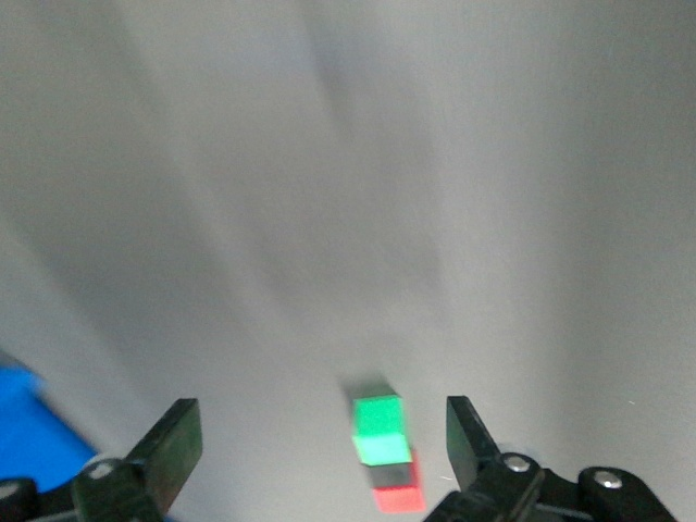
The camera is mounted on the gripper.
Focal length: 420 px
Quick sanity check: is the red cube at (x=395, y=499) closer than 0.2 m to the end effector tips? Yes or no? no
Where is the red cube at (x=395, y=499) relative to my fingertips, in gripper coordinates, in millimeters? 49 mm to the right; 165 mm down; 196 mm forward
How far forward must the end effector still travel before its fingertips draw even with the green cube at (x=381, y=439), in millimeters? 129 mm
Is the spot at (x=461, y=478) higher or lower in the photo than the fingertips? lower
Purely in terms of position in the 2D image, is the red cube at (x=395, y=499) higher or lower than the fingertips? lower
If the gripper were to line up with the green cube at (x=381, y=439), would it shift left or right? right
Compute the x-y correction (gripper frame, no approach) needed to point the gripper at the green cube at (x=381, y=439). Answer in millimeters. 31 mm to the right; 73 mm down
